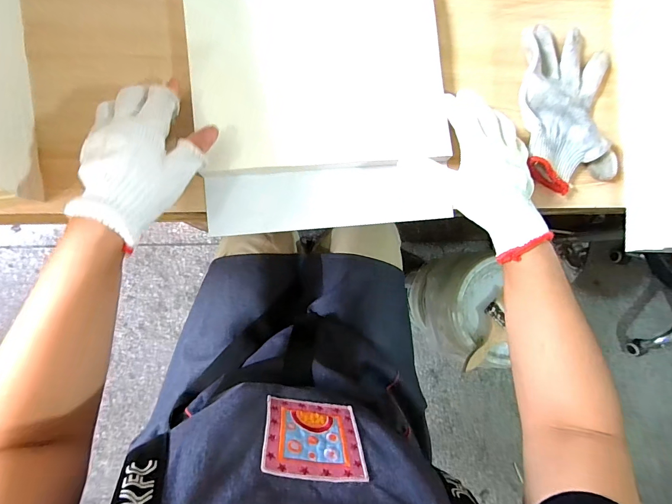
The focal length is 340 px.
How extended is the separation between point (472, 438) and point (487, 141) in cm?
116.1

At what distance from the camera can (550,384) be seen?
312 mm

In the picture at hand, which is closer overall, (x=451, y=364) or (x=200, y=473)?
(x=200, y=473)

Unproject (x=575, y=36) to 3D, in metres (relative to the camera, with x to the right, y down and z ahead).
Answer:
(0.279, -0.252, 0.401)

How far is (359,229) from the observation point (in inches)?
21.59

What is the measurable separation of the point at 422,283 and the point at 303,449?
0.736 meters

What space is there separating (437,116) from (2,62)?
1.352 feet

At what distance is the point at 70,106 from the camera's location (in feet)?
1.107

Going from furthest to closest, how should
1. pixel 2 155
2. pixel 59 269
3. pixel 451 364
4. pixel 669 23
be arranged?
pixel 451 364 → pixel 669 23 → pixel 2 155 → pixel 59 269

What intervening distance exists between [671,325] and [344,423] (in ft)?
4.835

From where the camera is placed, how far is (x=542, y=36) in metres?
0.400

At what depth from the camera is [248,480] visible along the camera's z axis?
0.772 feet

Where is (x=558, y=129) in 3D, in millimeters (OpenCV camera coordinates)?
(261, -144, 404)

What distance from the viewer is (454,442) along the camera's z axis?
1.172m

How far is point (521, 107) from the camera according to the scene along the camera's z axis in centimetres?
39.7

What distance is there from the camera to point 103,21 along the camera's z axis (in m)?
0.347

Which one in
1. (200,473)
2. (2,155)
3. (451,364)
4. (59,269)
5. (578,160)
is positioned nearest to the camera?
(200,473)

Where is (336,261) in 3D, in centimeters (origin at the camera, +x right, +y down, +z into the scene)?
(0.1, 1.4, 54.0)

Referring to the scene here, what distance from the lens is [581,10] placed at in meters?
0.418

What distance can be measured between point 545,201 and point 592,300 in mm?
1184

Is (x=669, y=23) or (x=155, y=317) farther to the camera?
(x=155, y=317)

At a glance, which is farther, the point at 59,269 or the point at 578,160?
the point at 578,160

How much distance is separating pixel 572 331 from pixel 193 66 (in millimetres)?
434
